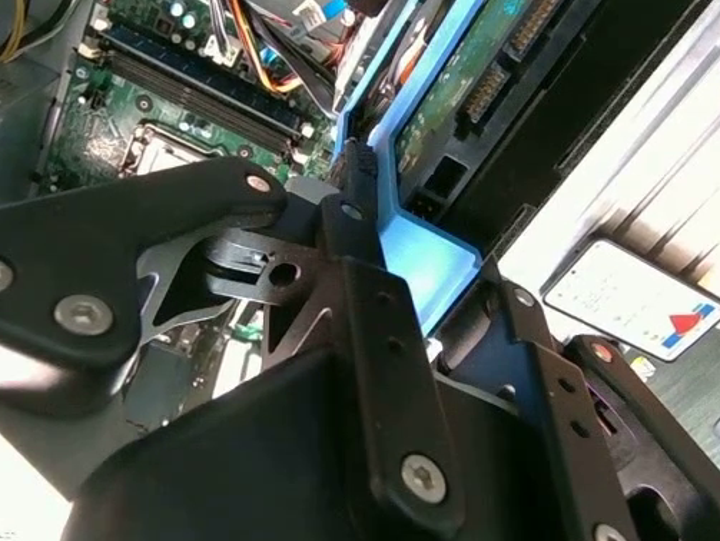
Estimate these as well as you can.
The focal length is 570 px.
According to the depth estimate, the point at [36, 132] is 391 millimetres from the camera.
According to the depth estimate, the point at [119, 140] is 399 millimetres from the camera.
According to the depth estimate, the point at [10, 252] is 70 millimetres from the camera.
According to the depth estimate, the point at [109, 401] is 69 millimetres from the camera.
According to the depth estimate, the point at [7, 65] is 359 millimetres from the camera.
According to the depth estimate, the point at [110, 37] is 335 millimetres from the camera.
